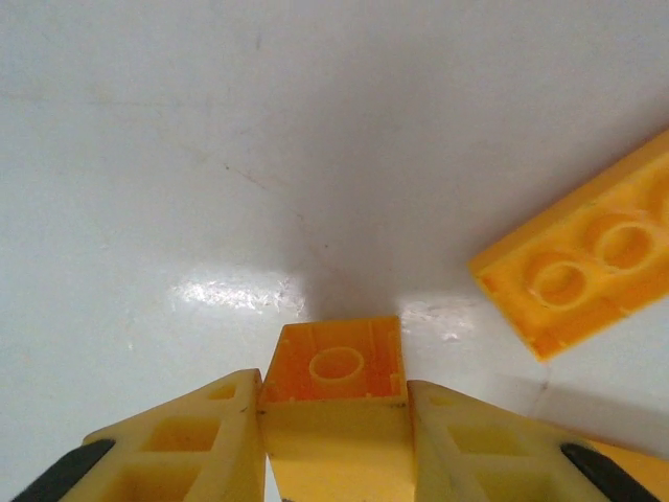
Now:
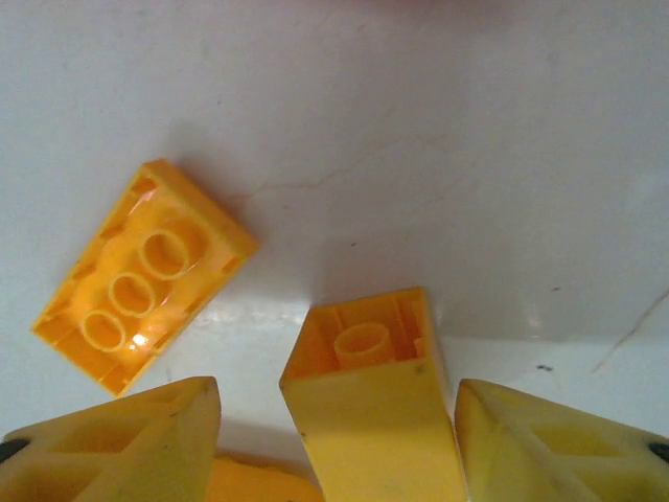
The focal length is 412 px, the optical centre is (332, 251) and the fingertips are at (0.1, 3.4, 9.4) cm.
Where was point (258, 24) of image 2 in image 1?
out of view
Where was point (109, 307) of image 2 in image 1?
[586, 261]
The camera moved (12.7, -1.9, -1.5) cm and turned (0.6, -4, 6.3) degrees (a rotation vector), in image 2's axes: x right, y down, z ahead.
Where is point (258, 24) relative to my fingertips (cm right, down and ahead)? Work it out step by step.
In image 1: out of view, so can't triangulate
Estimated depth: about 8.8 cm
Right of the camera = (x - centre x) * depth / focal length = (258 - 332) * 8.8 / 412 = -1.6 cm
Down from the camera = (y - centre y) * depth / focal length = (24 - 251) * 8.8 / 412 = -4.8 cm
From the fingertips = (right, down, depth) - fingertips = (-1.6, -4.8, 8.8) - (0.1, 3.4, 9.4) = (-1.7, -8.2, -0.6) cm
Would the fingertips close on that exact spot? no
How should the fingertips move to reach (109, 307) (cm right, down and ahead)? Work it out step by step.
In image 1: (586, 261)
Lens distortion: small
Corrected for the turn = (586, 261) rotated by (-0.6, 4, -6.3) degrees = (627, 235)
Disparity in x = 627 - 109 = 518 px
Pixels from centre = 627 - 332 = 295 px
Depth = (focal length * move right - pixels from centre * move ahead) / disparity = (412 * 12.7 - 295 * (-1.5)) / 518 = (5232.4 - (-442.5)) / 518 = 5674.9 / 518 = 11.0 cm
Right of the camera = (x - centre x) * depth / focal length = (109 - 332) * 11.0 / 412 = -6.0 cm
Down from the camera = (y - centre y) * depth / focal length = (307 - 251) * 11.0 / 412 = 1.5 cm
From the fingertips = (right, down, depth) - fingertips = (-6.0, 1.5, 11.0) - (0.1, 3.4, 9.4) = (-6.1, -1.9, 1.6) cm
Would the fingertips close on that exact spot? no
